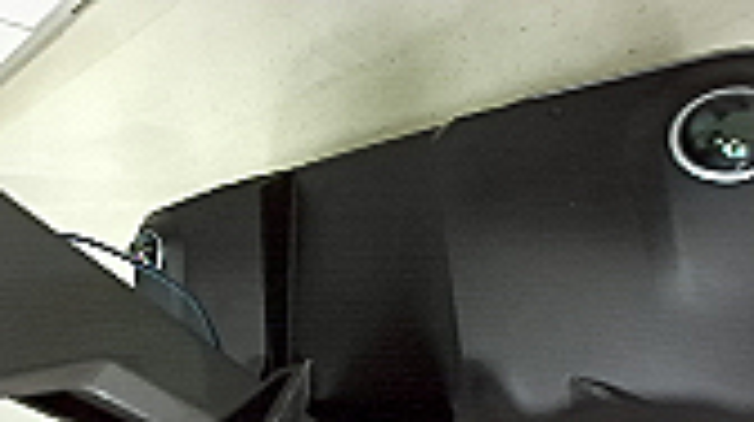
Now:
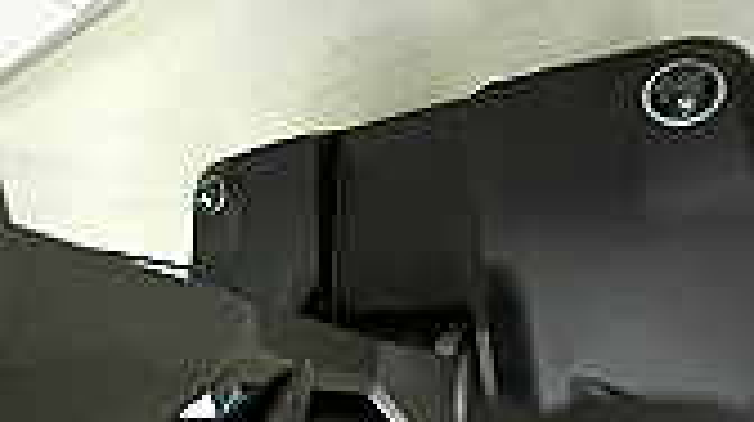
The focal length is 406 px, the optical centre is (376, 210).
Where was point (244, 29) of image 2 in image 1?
[203, 40]
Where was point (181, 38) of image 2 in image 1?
[139, 53]
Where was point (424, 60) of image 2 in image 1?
[399, 67]
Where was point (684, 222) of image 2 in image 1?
[735, 308]
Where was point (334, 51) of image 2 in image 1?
[299, 61]
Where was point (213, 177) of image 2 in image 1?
[149, 232]
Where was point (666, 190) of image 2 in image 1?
[707, 263]
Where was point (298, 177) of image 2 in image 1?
[241, 229]
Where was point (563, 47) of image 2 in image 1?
[559, 44]
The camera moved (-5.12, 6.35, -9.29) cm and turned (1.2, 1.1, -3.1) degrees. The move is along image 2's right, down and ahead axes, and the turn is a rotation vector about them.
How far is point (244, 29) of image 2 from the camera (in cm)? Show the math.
Same point in image 1: (203, 40)
Lens distortion: small
Without the rotation = (203, 40) rotated by (-1.2, -1.1, 3.1) degrees = (205, 39)
Parallax in x = 205 − 244 = -39 px
Pixels from centre = 205 − 376 = -171 px
Depth = (focal length × move right − pixels from centre × move ahead) / parallax = (406 × (-5.12) − (-171) × (-9.29)) / (-39) = (-2078.72 − 1588.59) / (-39) = -3667.31 / (-39) = 94.0 cm
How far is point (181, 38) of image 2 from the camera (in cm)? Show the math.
Same point in image 1: (139, 53)
Lens distortion: small
Without the rotation = (139, 53) rotated by (-1.2, -1.1, 3.1) degrees = (139, 48)
Parallax in x = 139 − 181 = -42 px
Pixels from centre = 139 − 376 = -237 px
Depth = (focal length × move right − pixels from centre × move ahead) / parallax = (406 × (-5.12) − (-237) × (-9.29)) / (-42) = (-2078.72 − 2201.73) / (-42) = -4280.45 / (-42) = 101.9 cm
